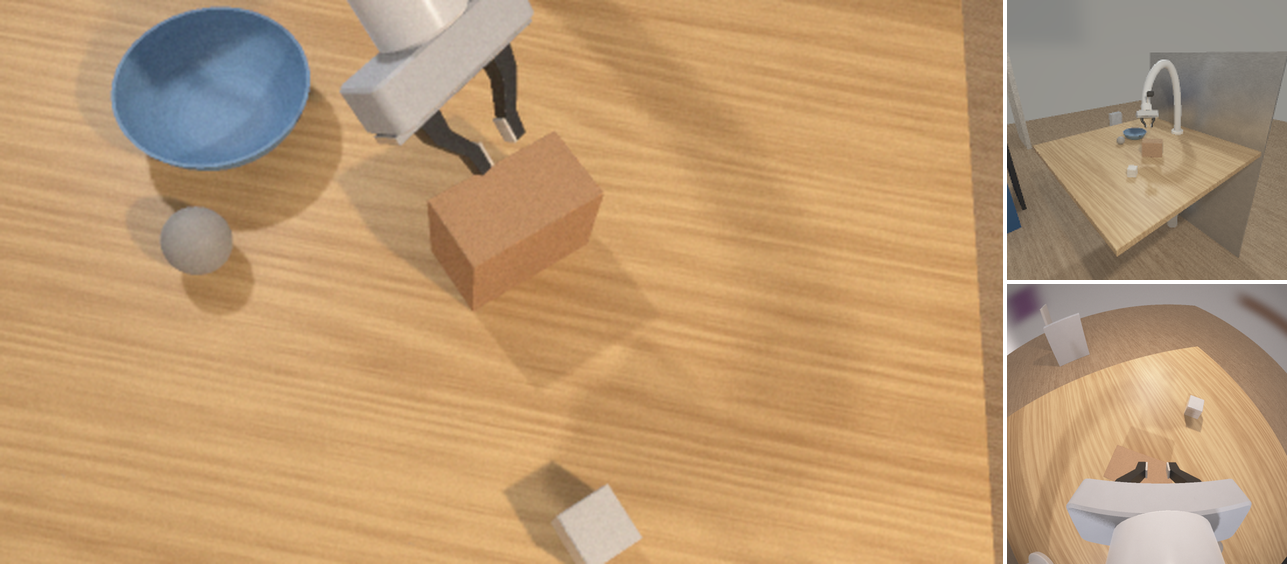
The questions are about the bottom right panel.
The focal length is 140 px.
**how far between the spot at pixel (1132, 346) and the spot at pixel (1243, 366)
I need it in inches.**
80.6 in

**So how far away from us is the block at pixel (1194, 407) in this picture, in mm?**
353 mm

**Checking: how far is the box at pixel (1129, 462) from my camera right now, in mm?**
236 mm

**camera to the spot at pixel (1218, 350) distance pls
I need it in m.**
2.173 m

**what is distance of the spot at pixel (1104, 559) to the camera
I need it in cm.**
20.4 cm

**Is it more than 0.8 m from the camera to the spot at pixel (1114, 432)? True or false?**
False

